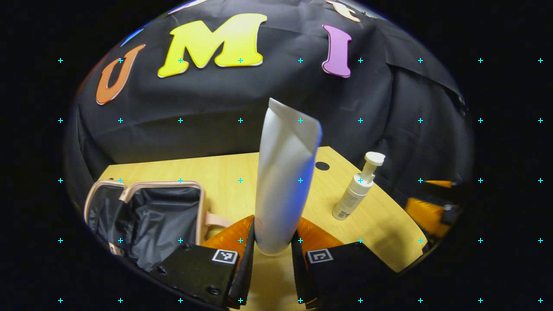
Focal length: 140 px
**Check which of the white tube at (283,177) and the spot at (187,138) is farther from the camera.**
the spot at (187,138)

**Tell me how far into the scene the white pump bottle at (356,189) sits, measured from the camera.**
approx. 20.7 cm

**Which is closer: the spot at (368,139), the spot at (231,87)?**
the spot at (231,87)

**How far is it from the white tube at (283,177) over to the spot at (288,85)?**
approx. 41.4 cm

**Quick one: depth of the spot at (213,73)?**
approx. 29.7 cm

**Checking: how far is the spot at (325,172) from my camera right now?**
approx. 42.0 cm

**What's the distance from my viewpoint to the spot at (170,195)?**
approx. 23.2 cm

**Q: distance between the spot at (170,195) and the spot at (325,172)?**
approx. 44.5 cm

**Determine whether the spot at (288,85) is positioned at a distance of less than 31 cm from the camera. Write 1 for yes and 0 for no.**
0

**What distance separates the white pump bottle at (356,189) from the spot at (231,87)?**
approx. 42.6 cm

